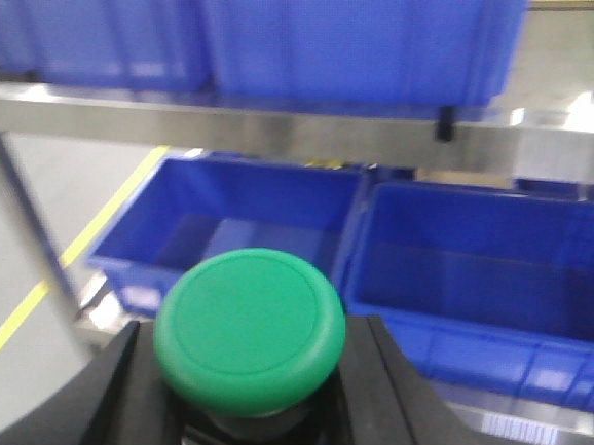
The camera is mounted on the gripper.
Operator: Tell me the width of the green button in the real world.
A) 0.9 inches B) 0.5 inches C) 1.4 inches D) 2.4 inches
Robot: C
